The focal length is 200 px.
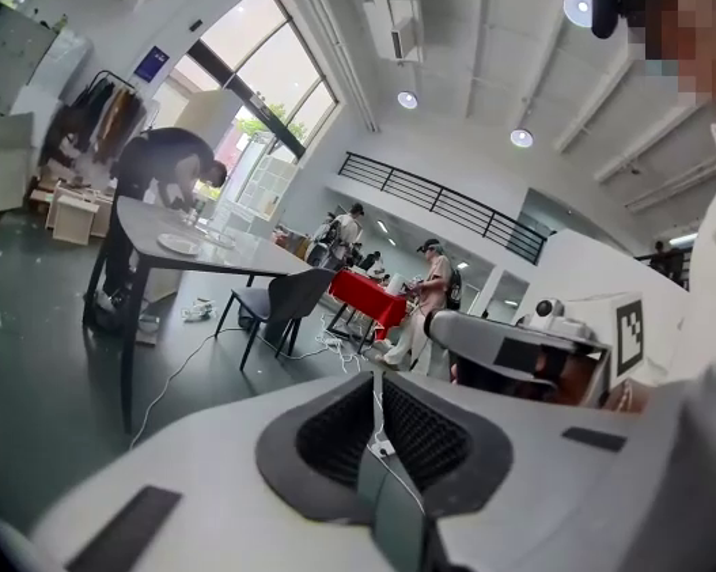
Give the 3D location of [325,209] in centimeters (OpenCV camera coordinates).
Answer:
(-101.4, -229.9, 592.6)

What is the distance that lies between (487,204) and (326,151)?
435.5 cm

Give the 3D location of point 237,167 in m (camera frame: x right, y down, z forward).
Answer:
(-2.719, -2.538, 3.761)

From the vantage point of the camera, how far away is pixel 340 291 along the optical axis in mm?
2247

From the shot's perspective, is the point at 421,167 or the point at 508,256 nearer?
the point at 508,256

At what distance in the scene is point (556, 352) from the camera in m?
0.101

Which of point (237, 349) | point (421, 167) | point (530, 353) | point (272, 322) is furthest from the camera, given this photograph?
point (421, 167)

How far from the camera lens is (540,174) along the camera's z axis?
3716 mm

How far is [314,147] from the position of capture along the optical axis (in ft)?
14.154

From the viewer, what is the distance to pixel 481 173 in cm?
427.2

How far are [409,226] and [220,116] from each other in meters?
4.573

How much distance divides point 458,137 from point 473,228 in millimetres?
2689

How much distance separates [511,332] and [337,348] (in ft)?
6.897

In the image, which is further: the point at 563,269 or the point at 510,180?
the point at 510,180

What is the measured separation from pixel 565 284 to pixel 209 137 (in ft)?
18.317

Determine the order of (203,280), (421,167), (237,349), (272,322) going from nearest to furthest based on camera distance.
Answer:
(272,322)
(237,349)
(203,280)
(421,167)

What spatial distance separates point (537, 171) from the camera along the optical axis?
373.6cm

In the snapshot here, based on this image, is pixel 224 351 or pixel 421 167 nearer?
pixel 224 351

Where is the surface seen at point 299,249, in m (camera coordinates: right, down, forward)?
(-1.560, -0.959, 5.300)

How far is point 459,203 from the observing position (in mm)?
4443

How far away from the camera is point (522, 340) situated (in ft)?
0.359

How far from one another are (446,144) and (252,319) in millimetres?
6015

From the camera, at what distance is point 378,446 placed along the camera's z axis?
1092 mm
